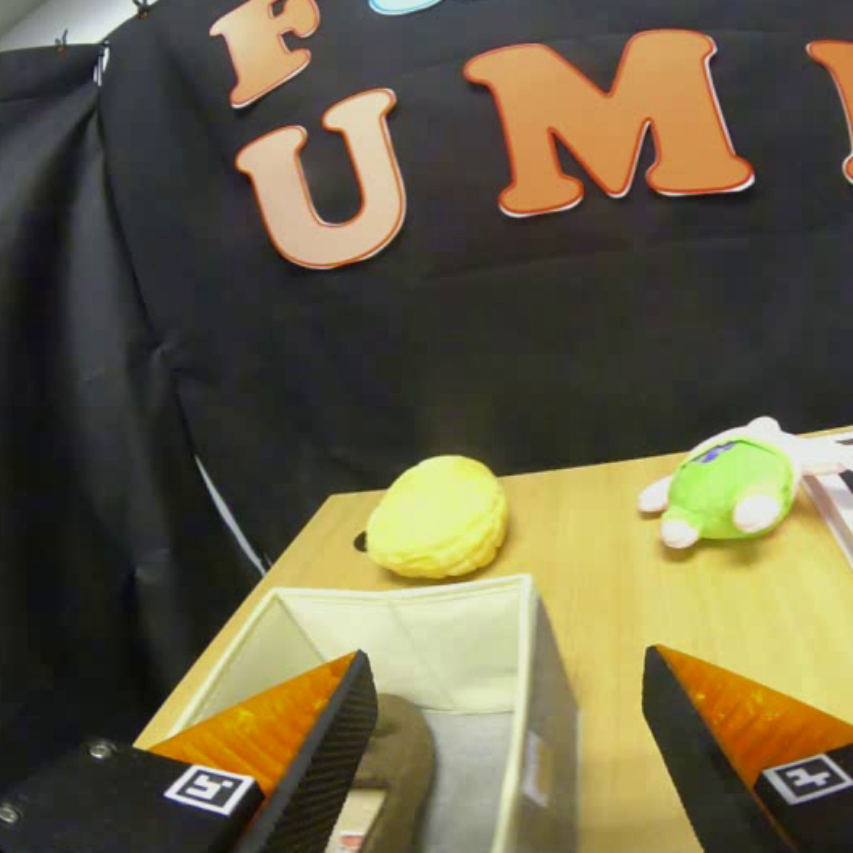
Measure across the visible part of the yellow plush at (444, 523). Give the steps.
Actual span ≈ 14.2 cm
Endpoints: (386, 490), (497, 553)
Span in pixels = √((497 - 386)² + (553 - 490)²) = 128 px
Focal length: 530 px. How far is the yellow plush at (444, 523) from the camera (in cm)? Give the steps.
Distance = focal length × actual span / span in pixels = 530 × 14.2 / 128 = 58.8 cm
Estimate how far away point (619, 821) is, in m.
0.248
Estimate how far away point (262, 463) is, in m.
1.003
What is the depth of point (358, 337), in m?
0.831
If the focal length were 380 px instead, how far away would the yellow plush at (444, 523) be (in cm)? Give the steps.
Distance = focal length × actual span / span in pixels = 380 × 14.2 / 128 = 42.2 cm
